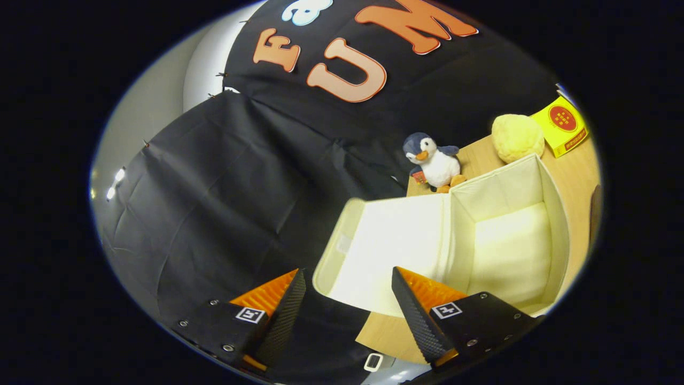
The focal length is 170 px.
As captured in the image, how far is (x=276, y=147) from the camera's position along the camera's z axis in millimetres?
747

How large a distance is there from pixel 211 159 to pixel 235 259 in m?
0.495

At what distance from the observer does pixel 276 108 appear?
2.549ft

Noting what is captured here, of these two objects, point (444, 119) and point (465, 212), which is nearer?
point (465, 212)

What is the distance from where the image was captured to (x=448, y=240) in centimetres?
22.9

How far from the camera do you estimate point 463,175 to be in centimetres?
47.3

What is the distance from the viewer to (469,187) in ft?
0.848

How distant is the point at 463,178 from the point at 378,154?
19.55 inches

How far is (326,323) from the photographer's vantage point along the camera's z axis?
0.551 meters

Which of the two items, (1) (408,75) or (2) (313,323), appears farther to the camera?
(2) (313,323)

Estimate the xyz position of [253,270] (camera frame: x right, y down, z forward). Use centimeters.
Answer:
(-34.9, 30.2, 53.3)

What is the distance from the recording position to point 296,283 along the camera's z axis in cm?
11.6

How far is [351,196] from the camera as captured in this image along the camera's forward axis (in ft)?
2.804

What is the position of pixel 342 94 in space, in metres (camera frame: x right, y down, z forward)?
(-0.019, -0.504, 0.617)

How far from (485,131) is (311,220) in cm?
83.8

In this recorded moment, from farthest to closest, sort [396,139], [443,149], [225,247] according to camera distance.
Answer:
[396,139], [225,247], [443,149]

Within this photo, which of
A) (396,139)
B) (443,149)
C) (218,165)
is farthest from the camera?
(396,139)

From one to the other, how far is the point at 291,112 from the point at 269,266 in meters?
0.836

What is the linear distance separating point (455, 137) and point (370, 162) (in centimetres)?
45.3

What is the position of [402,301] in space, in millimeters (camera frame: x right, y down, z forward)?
(40, 86, 104)

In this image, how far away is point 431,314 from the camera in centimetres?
6.4

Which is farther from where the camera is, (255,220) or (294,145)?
(294,145)

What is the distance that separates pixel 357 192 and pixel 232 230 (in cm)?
59.8
